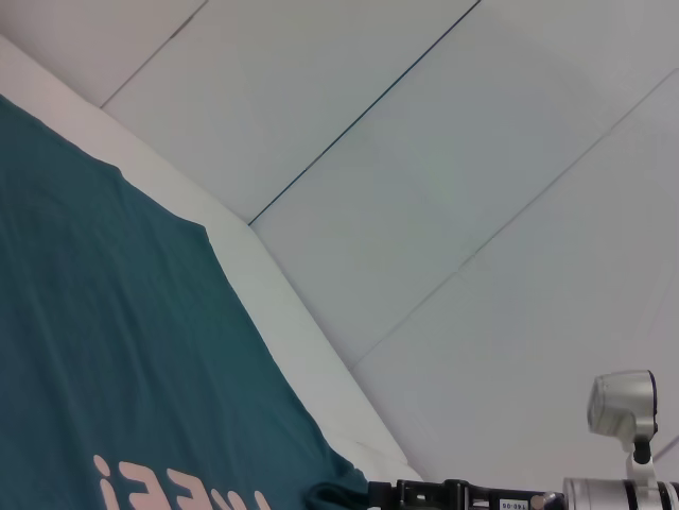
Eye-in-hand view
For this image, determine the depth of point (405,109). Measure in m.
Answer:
Approximately 1.157 meters
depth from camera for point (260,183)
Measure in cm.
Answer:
Approximately 118.7 centimeters
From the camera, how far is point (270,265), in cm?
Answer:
Approximately 112.3 centimeters
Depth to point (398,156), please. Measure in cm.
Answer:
Approximately 113.1 centimeters
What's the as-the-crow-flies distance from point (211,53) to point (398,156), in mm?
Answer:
Approximately 357 millimeters
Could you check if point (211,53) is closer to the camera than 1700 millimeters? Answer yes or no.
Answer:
Yes
